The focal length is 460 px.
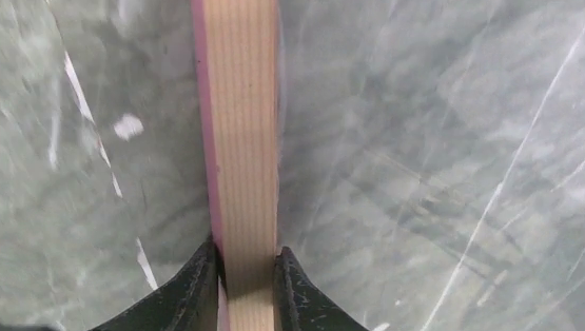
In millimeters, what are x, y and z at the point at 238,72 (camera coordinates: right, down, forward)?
(-12, -21, 105)

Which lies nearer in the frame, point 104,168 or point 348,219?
point 104,168

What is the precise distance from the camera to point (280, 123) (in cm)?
13.6

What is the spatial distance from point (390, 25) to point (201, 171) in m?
0.068

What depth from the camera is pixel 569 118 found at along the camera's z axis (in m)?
0.176

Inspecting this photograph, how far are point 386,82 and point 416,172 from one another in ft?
0.125

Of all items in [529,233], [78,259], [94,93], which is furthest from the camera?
[529,233]

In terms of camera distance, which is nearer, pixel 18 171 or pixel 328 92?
pixel 18 171

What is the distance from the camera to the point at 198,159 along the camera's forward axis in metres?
0.132

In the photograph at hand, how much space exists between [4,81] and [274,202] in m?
0.072

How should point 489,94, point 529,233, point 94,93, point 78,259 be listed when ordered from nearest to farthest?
point 94,93, point 78,259, point 489,94, point 529,233

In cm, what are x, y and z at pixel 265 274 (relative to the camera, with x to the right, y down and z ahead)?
(-0.8, 3.2, 13.3)

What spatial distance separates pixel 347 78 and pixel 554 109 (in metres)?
0.087

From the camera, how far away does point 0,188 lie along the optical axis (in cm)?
11.6

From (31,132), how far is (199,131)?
0.141 ft

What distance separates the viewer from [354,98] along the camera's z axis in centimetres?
14.0

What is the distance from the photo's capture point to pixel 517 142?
0.173m

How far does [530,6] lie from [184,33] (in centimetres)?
10.6

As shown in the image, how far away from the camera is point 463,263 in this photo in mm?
198

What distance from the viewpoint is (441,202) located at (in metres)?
0.175

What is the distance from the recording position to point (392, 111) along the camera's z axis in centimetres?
14.7

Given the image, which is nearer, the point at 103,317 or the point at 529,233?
the point at 103,317

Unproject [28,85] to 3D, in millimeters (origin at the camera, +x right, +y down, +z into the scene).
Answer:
(-63, -19, 107)
